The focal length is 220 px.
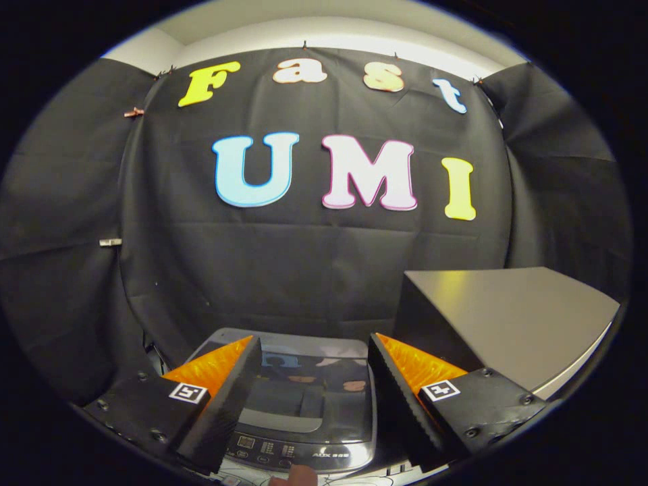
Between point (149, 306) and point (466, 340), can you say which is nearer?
point (466, 340)

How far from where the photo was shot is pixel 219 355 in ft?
0.348

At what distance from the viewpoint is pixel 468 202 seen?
75.3 centimetres

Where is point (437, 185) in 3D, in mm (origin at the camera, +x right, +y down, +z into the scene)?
(440, -256, 749)

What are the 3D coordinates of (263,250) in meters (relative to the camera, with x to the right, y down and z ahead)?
(-0.203, 0.026, 0.723)

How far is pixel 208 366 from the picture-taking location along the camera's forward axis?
0.295 ft

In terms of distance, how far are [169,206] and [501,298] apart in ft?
3.167

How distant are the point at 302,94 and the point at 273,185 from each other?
1.552ft

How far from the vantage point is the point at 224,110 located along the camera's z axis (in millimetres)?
673

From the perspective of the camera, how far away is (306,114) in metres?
0.698

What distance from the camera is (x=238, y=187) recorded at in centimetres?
70.0

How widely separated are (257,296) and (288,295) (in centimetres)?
11.1

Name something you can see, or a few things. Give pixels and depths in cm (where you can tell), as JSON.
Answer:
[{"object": "small square black-and-white marker tag", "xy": [189, 393], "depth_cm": 5.6}, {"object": "little display", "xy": [273, 451]}, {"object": "plain grey flat-topped table", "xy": [512, 316]}, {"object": "grey top-loading washing machine", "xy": [300, 452]}]

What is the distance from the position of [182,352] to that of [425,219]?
49.34 inches

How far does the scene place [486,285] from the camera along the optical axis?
0.254 metres

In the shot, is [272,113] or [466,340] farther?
[272,113]

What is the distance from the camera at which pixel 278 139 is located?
0.698 metres
